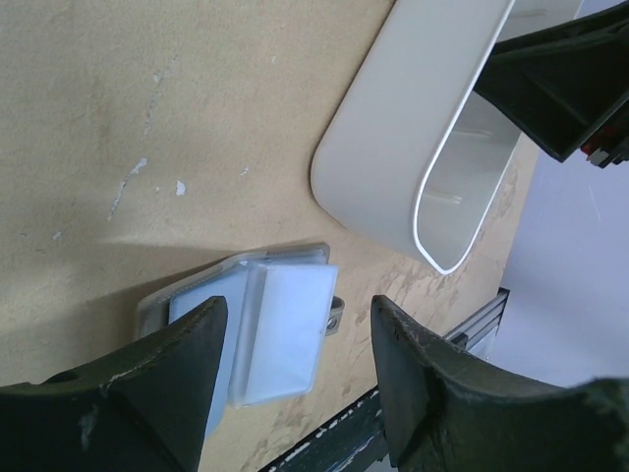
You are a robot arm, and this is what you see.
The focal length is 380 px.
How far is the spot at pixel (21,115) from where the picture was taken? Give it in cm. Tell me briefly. Its depth is about 12.8 cm.
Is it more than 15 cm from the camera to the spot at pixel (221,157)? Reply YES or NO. YES.
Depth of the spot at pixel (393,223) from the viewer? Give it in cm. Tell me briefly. Its depth is about 20.3 cm.
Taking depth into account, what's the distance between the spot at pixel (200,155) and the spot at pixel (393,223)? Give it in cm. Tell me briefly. roughly 10.3 cm
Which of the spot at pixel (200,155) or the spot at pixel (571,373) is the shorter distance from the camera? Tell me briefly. Closer: the spot at pixel (200,155)
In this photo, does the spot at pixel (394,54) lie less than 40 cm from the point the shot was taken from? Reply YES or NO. YES.
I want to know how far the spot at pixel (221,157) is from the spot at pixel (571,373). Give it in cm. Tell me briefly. Somewhere around 74.6 cm.
